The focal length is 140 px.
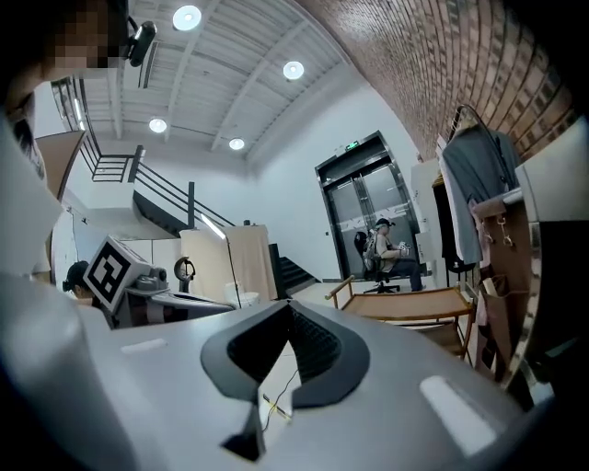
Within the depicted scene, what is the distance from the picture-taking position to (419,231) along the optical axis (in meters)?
2.194

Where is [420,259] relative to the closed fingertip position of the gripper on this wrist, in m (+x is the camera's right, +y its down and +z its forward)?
(1.800, 0.320, 1.408)

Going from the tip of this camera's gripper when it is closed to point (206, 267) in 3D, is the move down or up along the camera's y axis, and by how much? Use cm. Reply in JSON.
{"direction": "down", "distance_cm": 61.2}

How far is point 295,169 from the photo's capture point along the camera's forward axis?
13.720ft

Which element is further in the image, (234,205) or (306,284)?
(234,205)

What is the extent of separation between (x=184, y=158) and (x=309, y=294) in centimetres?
591.5

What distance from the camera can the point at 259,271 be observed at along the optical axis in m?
3.036

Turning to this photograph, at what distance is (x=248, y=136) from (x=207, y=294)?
567.7cm

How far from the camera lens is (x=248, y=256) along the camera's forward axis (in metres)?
2.968

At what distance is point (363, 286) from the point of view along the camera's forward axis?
107.54 inches

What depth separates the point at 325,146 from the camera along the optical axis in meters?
3.451

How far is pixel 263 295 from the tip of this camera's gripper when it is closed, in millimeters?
3201

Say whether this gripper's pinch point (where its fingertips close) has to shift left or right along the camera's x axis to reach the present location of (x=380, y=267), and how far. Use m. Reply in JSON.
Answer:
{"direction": "right", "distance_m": 1.347}

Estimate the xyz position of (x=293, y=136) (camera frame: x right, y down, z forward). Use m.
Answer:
(0.059, -3.260, 4.147)

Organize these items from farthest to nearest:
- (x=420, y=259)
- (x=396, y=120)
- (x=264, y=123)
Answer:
(x=264, y=123)
(x=396, y=120)
(x=420, y=259)

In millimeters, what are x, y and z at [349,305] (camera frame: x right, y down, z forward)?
(356, 449, 765)

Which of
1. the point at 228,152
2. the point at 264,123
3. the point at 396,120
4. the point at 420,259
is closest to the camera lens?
the point at 420,259

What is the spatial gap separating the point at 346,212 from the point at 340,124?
2429 millimetres

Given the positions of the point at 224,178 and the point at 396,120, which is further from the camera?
the point at 224,178

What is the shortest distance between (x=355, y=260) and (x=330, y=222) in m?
1.189

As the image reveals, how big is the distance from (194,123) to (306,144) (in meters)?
4.004

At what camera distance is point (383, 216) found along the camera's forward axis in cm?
284.2

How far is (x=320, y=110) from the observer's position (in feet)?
11.184

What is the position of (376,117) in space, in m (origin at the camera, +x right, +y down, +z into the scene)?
(2.049, -2.782, 2.446)

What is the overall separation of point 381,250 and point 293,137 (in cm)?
438.5

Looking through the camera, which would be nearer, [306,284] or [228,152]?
[306,284]

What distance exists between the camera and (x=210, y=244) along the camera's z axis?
8.383 feet
